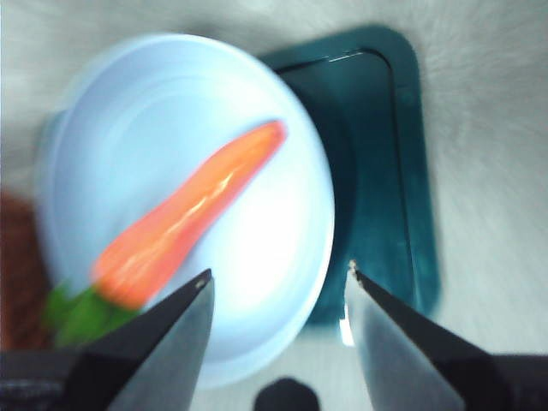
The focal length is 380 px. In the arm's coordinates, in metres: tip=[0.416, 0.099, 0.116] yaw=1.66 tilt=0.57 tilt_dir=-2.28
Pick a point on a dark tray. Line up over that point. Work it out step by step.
Dark tray: pixel (354, 79)
Spot straight below the gripper: (334, 272)
Offset right in the picture ≈ 0.004 m
Offset up in the picture ≈ 0.095 m
Picture right, in the arm's axes = (cos(yaw), sin(yaw)) = (cos(1.66), sin(1.66)) = (-0.089, 0.996)
Picture up, in the arm's axes = (-sin(yaw), cos(yaw)) = (-0.996, -0.089)
Move = offset right × picture right + offset up × picture up = 0.004 × (-0.089, 0.996) + 0.095 × (-0.996, -0.089) = (-0.095, -0.004) m
Target = tip + move = (0.416, 0.099) + (-0.095, -0.004) = (0.321, 0.095) m
Distance to move = √((-0.095)² + (-0.004)²) = 0.095 m
Lined up before the move (within 0.02 m)? 0.095 ≥ 0.02, so no
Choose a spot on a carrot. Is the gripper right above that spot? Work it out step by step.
Carrot: pixel (139, 261)
Spot straight below the gripper: (334, 272)
Offset right in the picture ≈ -0.105 m
Offset up in the picture ≈ -0.001 m
Picture right, in the arm's axes = (cos(yaw), sin(yaw)) = (cos(1.66), sin(1.66)) = (-0.089, 0.996)
Picture up, in the arm's axes = (-sin(yaw), cos(yaw)) = (-0.996, -0.089)
Move = offset right × picture right + offset up × picture up = -0.105 × (-0.089, 0.996) + (-0.001) × (-0.996, -0.089) = (0.010, -0.104) m
Target = tip + move = (0.416, 0.099) + (0.010, -0.104) = (0.426, -0.005) m
Distance to move = √(0.010² + (-0.104)²) = 0.104 m
Lined up (within 0.02 m)? 0.104 ≥ 0.02, so no
